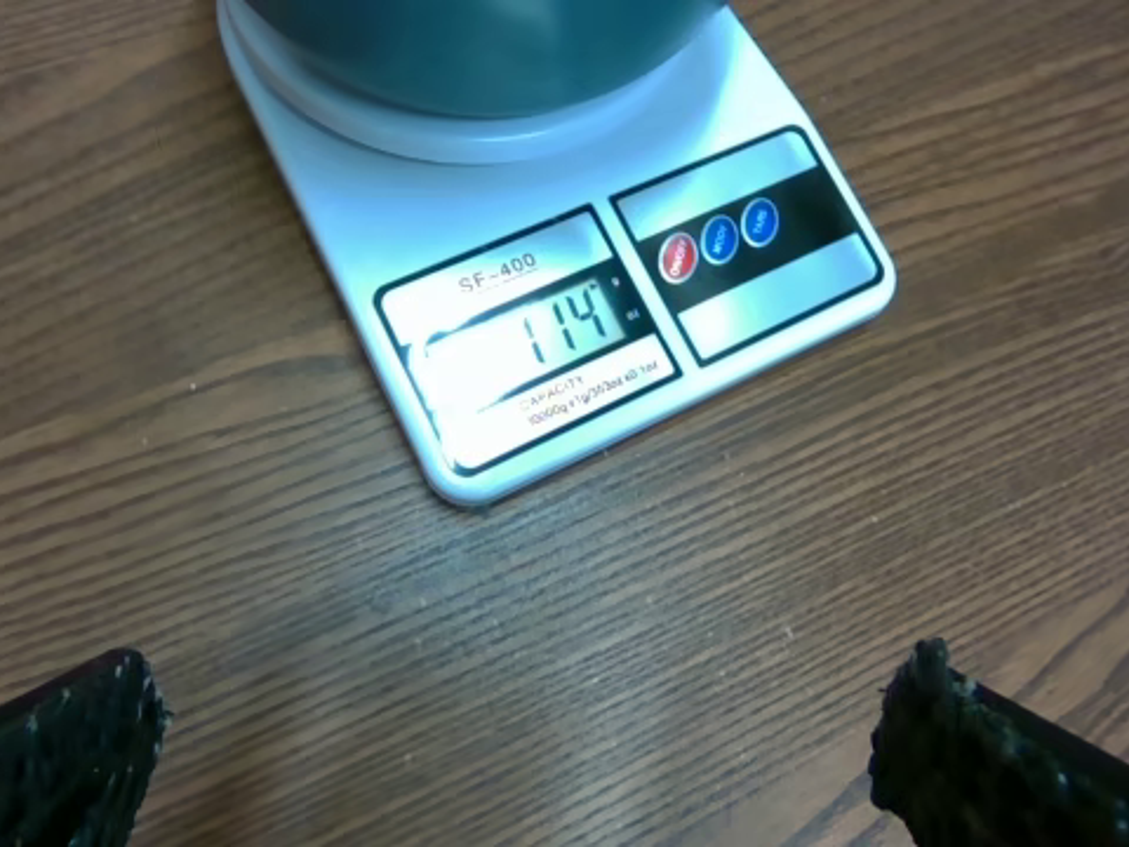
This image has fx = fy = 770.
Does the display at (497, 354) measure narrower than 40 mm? yes
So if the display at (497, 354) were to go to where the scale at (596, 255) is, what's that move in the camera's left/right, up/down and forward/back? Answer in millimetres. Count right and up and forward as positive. 27, 28, 10
